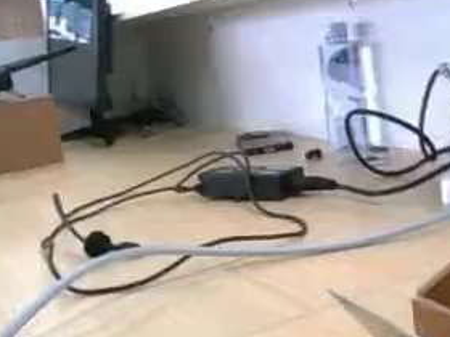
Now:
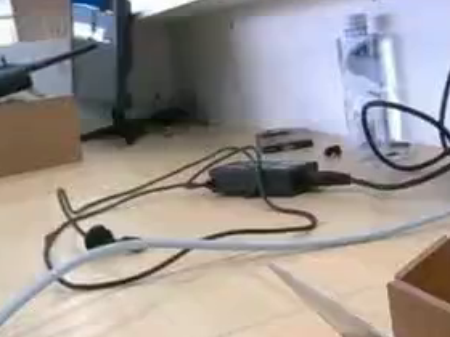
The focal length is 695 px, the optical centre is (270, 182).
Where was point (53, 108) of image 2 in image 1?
[36, 109]
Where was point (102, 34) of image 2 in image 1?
[79, 35]
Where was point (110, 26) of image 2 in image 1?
[89, 27]
